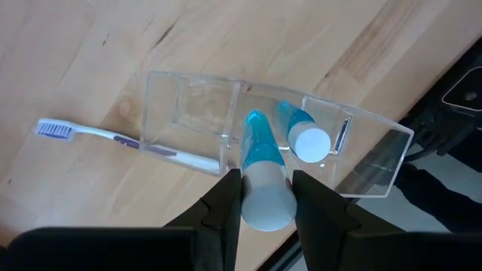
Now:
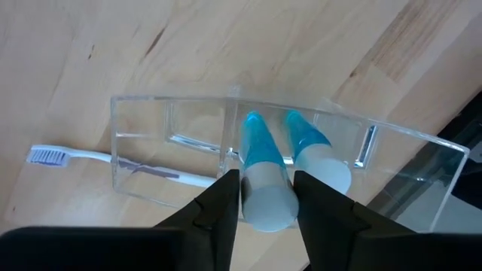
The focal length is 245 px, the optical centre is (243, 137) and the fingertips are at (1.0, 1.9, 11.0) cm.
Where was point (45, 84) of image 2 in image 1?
[59, 63]
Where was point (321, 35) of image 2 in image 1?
[304, 41]
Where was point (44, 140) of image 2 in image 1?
[51, 115]
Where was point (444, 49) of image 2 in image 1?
[396, 61]
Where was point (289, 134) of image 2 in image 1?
[279, 118]
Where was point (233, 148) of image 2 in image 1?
[230, 134]
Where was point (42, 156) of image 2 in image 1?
[50, 129]
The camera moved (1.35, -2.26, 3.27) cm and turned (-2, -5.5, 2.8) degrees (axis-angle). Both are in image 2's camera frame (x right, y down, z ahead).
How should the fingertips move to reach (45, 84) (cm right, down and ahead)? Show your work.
Match in image 1: (59, 63)
Lens distortion: small
With the camera's turn undone = (59, 63) rotated by (2, 5.5, -2.8) degrees = (88, 67)
Parallax in x = 88 - 45 = 43 px
Pixels from centre = 88 - 243 = -155 px
Depth = (focal length * move right - pixels from centre * move ahead) / parallax = (245 * 1.35 - (-155) * 3.27) / 43 = (330.75 - (-506.85)) / 43 = 837.6 / 43 = 19.5 cm
Right of the camera ≈ -16.0 cm
Down from the camera ≈ -4.3 cm
Offset = (right, down, depth) - fingertips = (-16.0, -4.3, 19.5) - (1.0, 1.9, 11.0) = (-17.0, -6.2, 8.5) cm
Between the fingers? no
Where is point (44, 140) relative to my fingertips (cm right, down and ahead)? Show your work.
Match in image 1: (51, 115)
Lens distortion: small
With the camera's turn undone = (51, 115) rotated by (2, 5.5, -2.8) degrees = (85, 116)
Parallax in x = 85 - 44 = 41 px
Pixels from centre = 85 - 243 = -158 px
Depth = (focal length * move right - pixels from centre * move ahead) / parallax = (245 * 1.35 - (-158) * 3.27) / 41 = (330.75 - (-516.66)) / 41 = 847.41 / 41 = 20.7 cm
Right of the camera ≈ -17.0 cm
Down from the camera ≈ 0.2 cm
Offset = (right, down, depth) - fingertips = (-17.0, 0.2, 20.7) - (1.0, 1.9, 11.0) = (-18.0, -1.7, 9.7) cm
Between the fingers? no
